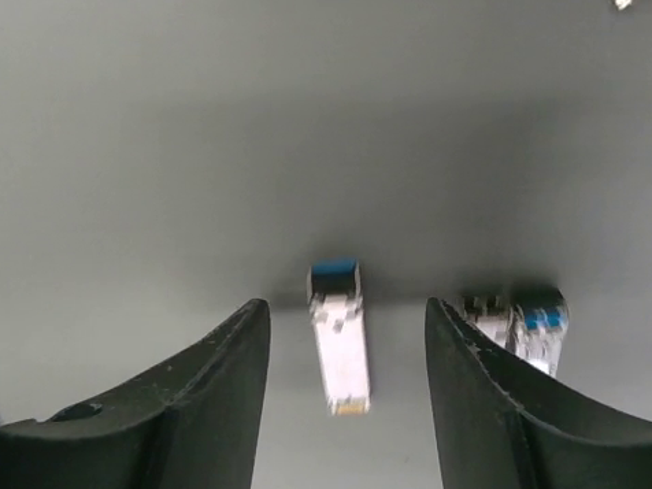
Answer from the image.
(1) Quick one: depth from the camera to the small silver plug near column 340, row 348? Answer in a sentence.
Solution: Judging by eye, the small silver plug near column 340, row 348 is 16.1 centimetres from the camera.
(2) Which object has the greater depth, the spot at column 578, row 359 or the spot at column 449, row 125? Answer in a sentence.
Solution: Ranking the spot at column 578, row 359 and the spot at column 449, row 125 by depth, the farther comes out as the spot at column 578, row 359.
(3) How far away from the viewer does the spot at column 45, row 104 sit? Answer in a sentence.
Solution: The scene depth at the spot at column 45, row 104 is 12.3 centimetres.
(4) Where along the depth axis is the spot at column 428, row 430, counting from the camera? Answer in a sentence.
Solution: Along the camera's viewing axis, the spot at column 428, row 430 is 19.0 centimetres out.
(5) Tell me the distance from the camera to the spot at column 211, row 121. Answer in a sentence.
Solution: Along the camera's viewing axis, the spot at column 211, row 121 is 12.4 centimetres out.
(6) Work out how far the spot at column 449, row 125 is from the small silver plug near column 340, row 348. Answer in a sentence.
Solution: A string stretched from the spot at column 449, row 125 to the small silver plug near column 340, row 348 would measure 7.4 centimetres.
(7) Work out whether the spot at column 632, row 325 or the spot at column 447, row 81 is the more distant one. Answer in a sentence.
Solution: Of the spot at column 632, row 325 and the spot at column 447, row 81, the one with the larger depth is the spot at column 632, row 325.
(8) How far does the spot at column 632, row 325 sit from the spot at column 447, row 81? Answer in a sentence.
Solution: The distance of the spot at column 447, row 81 from the spot at column 632, row 325 is about 10.0 centimetres.
